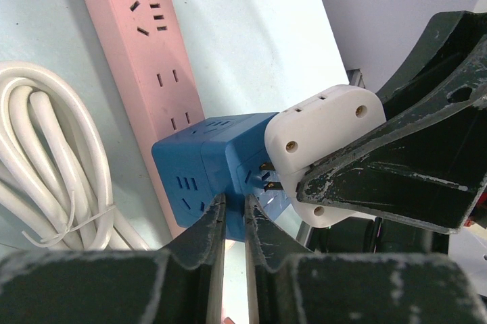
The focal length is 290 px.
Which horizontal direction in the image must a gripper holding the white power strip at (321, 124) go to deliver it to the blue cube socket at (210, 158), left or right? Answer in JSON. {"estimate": "left"}
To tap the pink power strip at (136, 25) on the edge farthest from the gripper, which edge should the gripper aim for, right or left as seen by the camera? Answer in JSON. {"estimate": "left"}
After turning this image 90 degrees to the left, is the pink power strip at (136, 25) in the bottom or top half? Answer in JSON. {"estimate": "bottom"}
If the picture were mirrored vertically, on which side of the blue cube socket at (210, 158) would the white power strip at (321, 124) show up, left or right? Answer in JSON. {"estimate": "right"}
